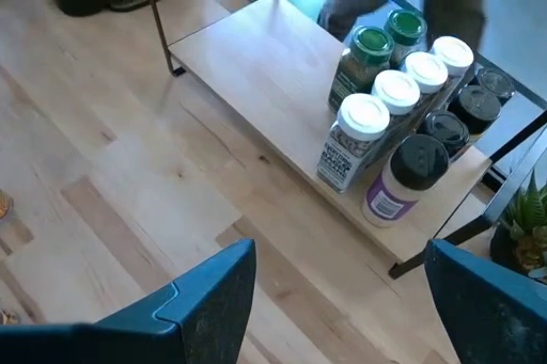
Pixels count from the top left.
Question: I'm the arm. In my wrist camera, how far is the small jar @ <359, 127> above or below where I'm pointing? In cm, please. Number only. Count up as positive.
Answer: +0.5

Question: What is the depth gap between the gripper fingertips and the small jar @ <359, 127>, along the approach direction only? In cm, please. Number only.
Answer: 20.1

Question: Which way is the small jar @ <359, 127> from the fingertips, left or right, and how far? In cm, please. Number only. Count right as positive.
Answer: +3.1

